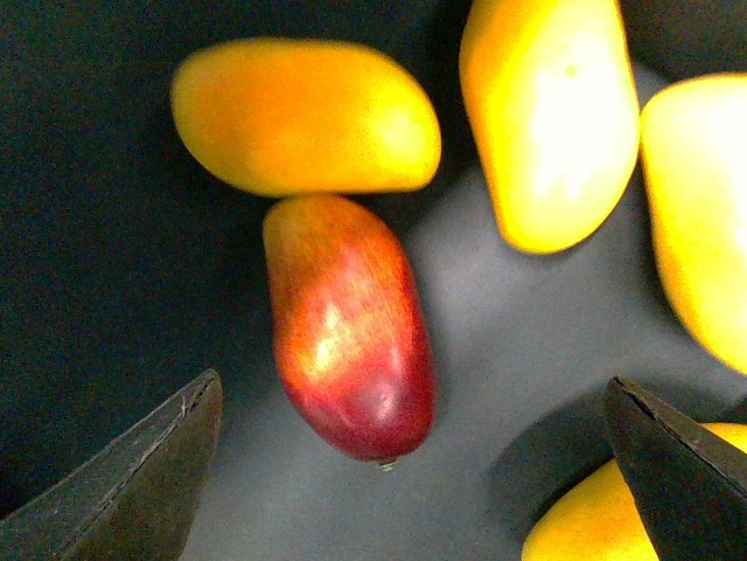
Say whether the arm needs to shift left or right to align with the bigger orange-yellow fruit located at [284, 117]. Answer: left
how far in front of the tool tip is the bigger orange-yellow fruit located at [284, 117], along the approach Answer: approx. 10.9 cm
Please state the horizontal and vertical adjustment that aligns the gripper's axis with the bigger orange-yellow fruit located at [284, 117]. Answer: left: 4.2 cm, then up: 3.7 cm
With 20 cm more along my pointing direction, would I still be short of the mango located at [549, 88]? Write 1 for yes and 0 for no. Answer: 0
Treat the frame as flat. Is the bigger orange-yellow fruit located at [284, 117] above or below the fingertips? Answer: above
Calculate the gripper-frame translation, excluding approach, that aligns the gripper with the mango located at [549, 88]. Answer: right: 5.3 cm, then up: 4.9 cm
